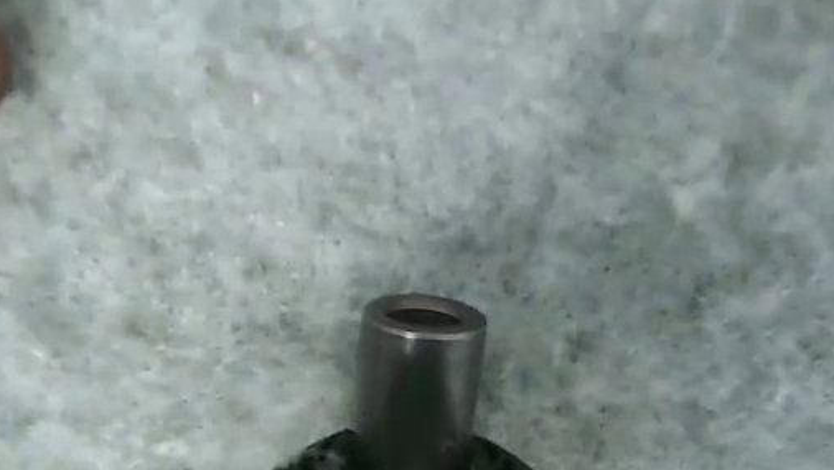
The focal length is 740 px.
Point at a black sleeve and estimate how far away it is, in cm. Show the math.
Position in the image: (417, 388)
Edge pixels: (355, 412), (473, 425)
Size in the image = sqrt((473 - 355)**2 + (425 - 412)**2) = 119 px
True size ~ 1.8 cm
Distance from the camera = focal length * true size / size in the image = 740 * 1.8 / 119 = 11.2 cm
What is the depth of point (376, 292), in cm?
12.2
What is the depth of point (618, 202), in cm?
12.0
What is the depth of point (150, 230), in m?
0.12
